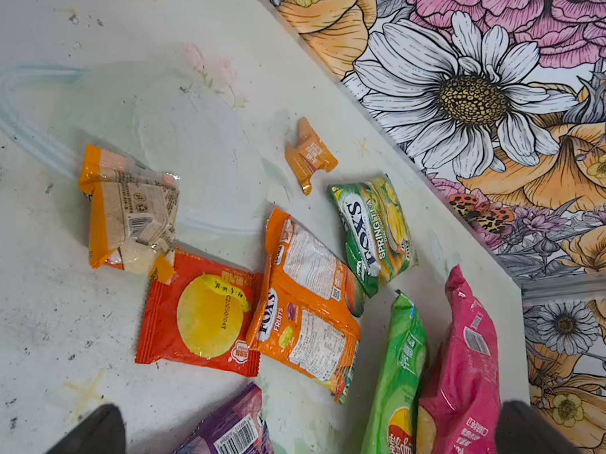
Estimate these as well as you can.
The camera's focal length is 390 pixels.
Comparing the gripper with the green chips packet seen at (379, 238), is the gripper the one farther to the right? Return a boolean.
False
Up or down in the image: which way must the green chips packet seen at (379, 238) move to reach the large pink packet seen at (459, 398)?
Down
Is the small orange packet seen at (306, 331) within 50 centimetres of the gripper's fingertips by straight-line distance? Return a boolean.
True
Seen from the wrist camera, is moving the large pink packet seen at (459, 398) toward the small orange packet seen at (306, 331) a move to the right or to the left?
Left
